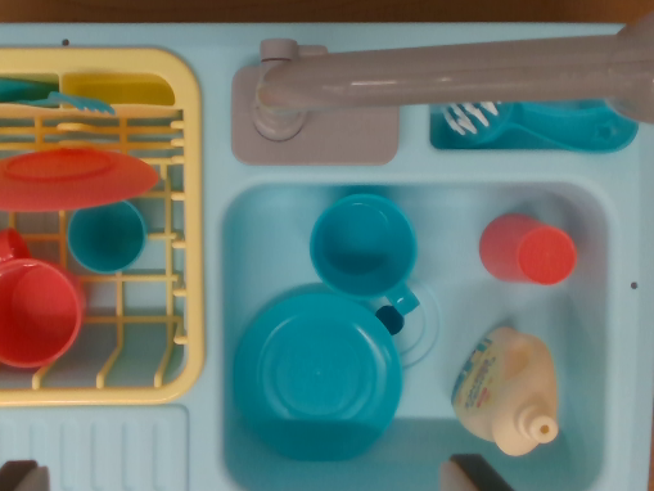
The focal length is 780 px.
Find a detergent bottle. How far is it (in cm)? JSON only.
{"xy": [504, 387], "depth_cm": 40.0}
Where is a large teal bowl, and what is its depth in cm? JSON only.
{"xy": [318, 373], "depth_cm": 46.6}
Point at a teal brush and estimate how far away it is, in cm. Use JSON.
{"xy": [531, 125], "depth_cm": 40.9}
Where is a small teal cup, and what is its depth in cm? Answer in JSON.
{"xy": [106, 237], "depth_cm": 43.5}
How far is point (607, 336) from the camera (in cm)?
40.9
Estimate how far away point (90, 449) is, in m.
0.41
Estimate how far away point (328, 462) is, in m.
0.46
